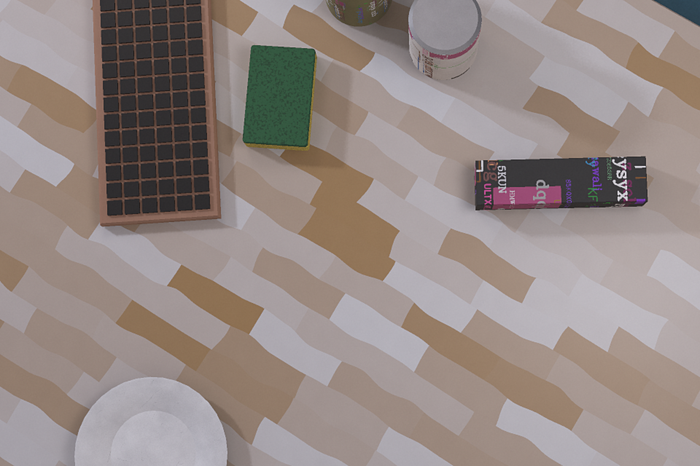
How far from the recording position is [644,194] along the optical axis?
1.337m

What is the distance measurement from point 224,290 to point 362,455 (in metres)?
0.229

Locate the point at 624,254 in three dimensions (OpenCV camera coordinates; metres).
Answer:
(0.291, 0.023, 1.366)

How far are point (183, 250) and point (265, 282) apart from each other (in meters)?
0.096

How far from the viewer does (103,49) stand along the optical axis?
1.409 m

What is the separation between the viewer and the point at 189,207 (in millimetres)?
1381

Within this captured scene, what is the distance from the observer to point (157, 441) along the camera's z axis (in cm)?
136.3

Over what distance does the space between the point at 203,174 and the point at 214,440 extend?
284 mm

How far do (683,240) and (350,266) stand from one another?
354mm

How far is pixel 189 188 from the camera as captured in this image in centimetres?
138.4

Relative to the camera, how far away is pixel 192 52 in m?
1.404

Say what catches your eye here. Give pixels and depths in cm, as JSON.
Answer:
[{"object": "box", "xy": [561, 183], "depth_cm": 134.3}, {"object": "can", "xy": [444, 36], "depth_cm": 129.5}]

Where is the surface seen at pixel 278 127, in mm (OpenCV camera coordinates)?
(-76, -113, 1377)

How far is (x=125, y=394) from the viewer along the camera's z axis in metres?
1.361

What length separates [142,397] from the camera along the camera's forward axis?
4.470ft
